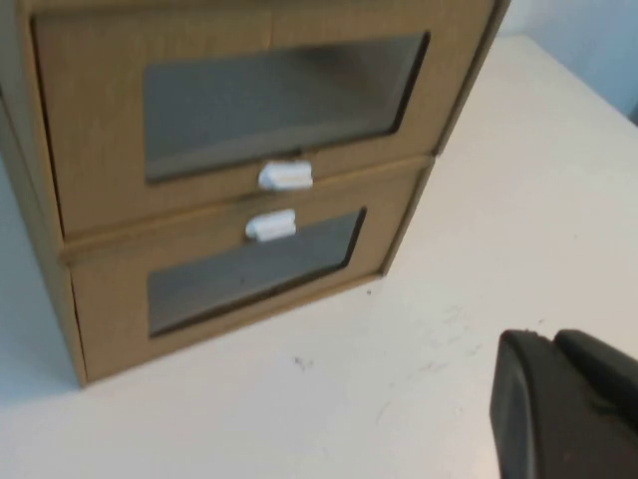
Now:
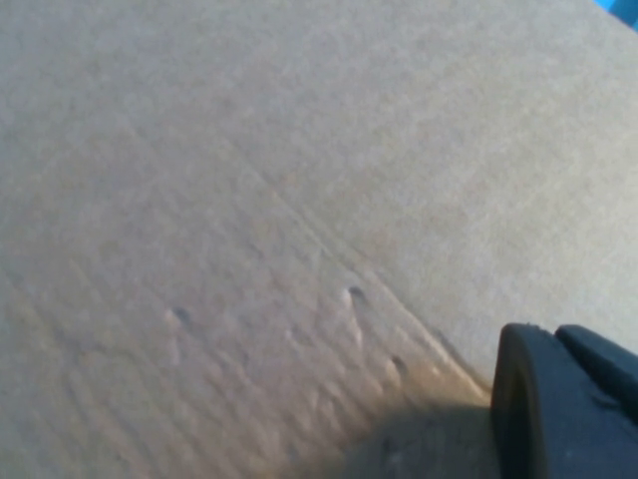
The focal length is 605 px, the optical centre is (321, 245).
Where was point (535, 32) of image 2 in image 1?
out of view
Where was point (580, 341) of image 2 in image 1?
on the gripper
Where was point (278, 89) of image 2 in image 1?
out of view
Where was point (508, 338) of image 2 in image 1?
on the gripper
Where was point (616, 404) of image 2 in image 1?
on the gripper
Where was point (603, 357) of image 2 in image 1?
on the gripper
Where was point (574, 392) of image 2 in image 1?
on the gripper
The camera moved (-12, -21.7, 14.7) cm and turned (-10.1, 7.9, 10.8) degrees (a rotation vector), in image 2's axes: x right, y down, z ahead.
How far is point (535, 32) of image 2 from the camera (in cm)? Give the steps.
Same point in image 1: out of view, so can't triangulate
Depth by eye ≈ 18.1 cm
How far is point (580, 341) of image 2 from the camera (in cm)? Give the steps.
Same point in image 1: it moves with the camera, so can't triangulate
Depth by eye ≈ 10.4 cm
